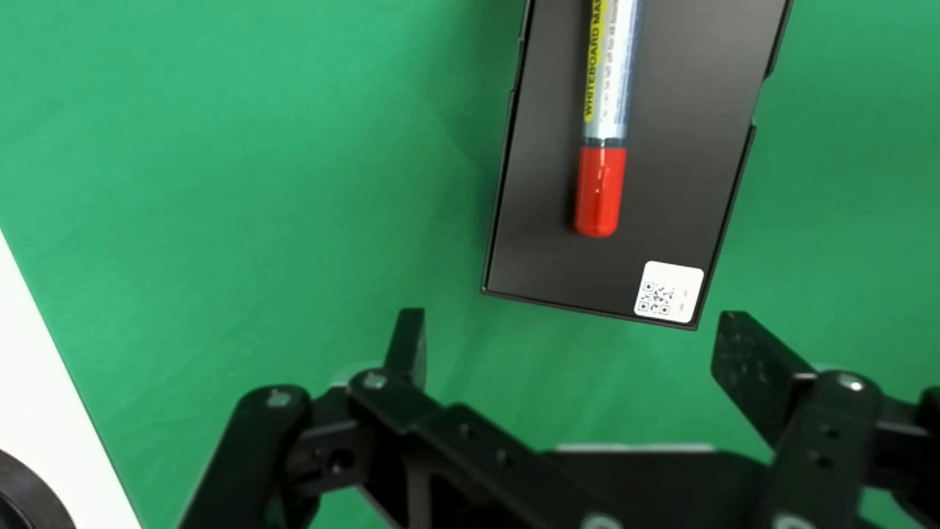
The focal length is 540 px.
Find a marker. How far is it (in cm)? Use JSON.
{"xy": [606, 147], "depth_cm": 20.8}
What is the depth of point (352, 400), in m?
0.111
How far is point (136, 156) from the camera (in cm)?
33.0
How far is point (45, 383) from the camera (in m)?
0.386
